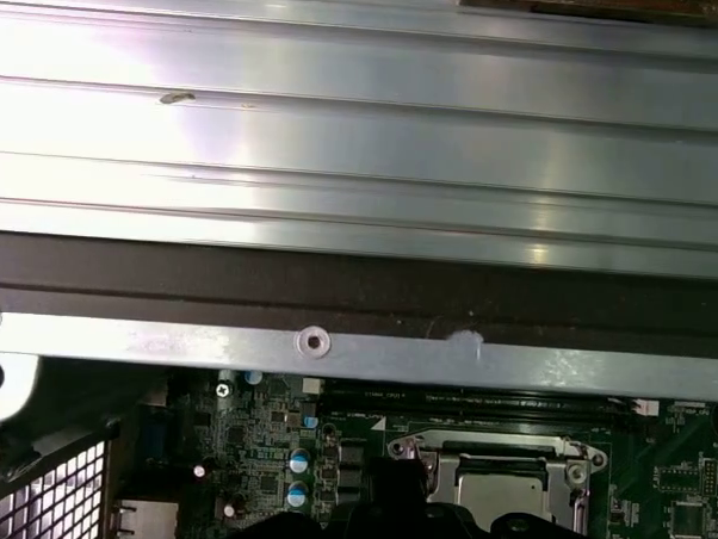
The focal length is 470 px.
From the lens, point 545,361 is about 7.2 cm away.
From the camera's viewpoint, the farther of point 395,123 and point 617,416 is point 395,123.
The distance of point 617,416 from point 678,522 is about 5.9 cm.
From the viewpoint of this photo, point 705,451 is 22.0 cm away.
In the comparison between point 647,382 and point 678,522, the closer to the camera is point 647,382.
